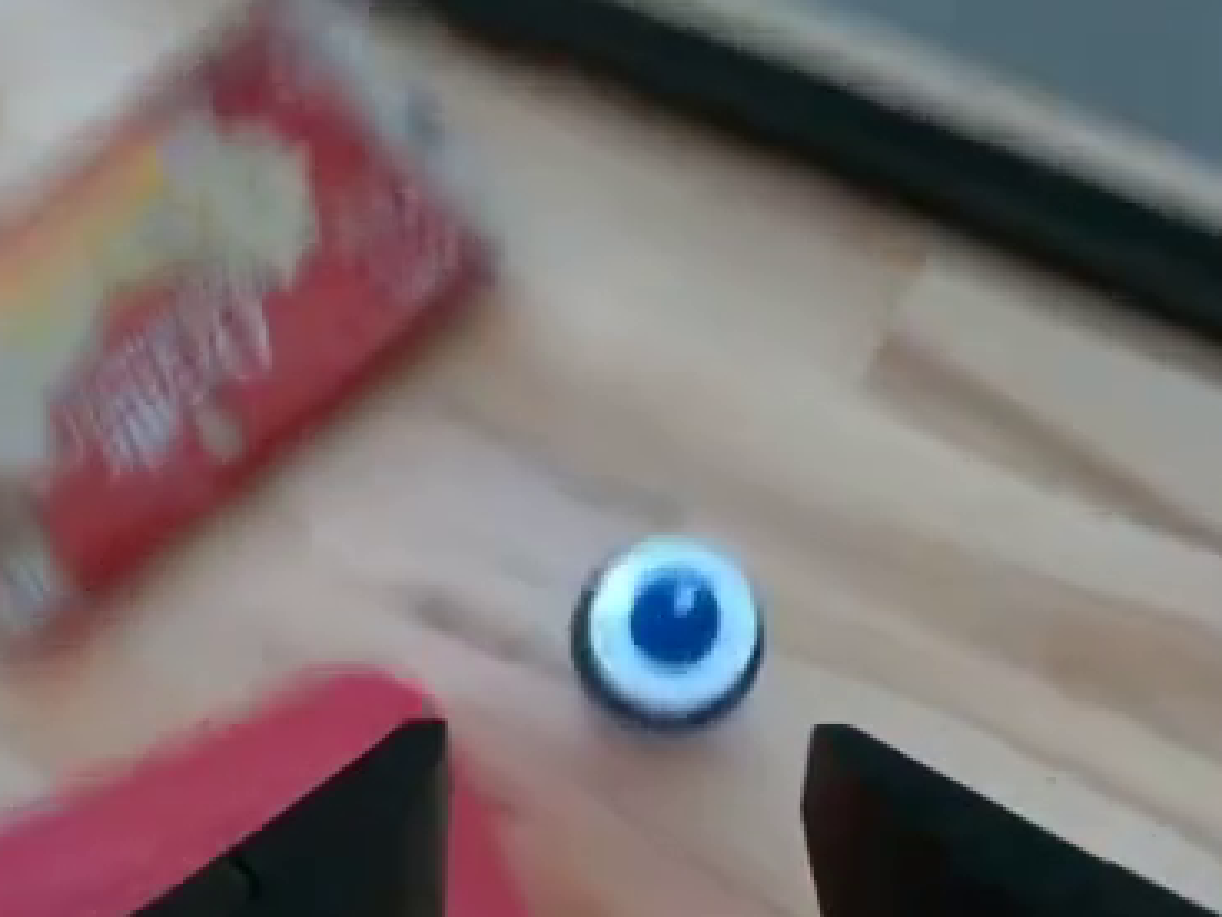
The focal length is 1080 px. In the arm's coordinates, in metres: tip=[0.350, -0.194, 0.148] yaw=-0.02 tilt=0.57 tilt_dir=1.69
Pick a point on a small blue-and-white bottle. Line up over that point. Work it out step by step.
Small blue-and-white bottle: pixel (669, 629)
Going straight down, the gripper lands at: (630, 791)
Gap right in the picture ≈ 0.007 m
Gap up in the picture ≈ 0.023 m
Picture right, in the arm's axes = (cos(yaw), sin(yaw)) = (cos(-0.02), sin(-0.02)) = (1.000, -0.020)
Picture up, in the arm's axes = (-sin(yaw), cos(yaw)) = (0.020, 1.000)
Move = gap right * picture right + gap up * picture up = 0.007 * (1.000, -0.020) + 0.023 * (0.020, 1.000) = (0.007, 0.023) m
Goal = tip + move = (0.350, -0.194) + (0.007, 0.023) = (0.357, -0.171) m
Length of the move = sqrt(0.007^2 + 0.023^2) = 0.024 m
Lined up to begin with (within 0.02 m)? 0.024 >= 0.02, so no
